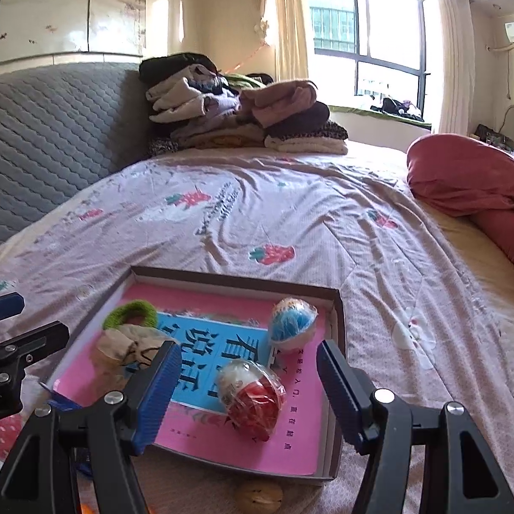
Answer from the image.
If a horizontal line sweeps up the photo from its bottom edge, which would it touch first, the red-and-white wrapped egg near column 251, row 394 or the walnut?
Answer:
the walnut
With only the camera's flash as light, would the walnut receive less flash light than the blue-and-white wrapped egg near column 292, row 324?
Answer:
no
